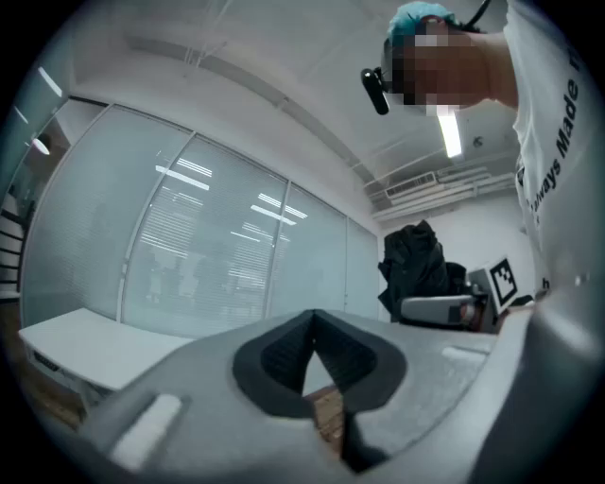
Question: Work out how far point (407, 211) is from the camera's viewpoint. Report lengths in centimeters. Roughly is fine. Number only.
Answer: 262

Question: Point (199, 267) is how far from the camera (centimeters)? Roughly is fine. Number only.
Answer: 108

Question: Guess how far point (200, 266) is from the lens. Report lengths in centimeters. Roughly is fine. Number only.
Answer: 109

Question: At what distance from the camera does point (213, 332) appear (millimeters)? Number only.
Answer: 1019

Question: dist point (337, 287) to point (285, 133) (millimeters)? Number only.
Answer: 2590

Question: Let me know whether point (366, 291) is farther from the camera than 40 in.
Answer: yes

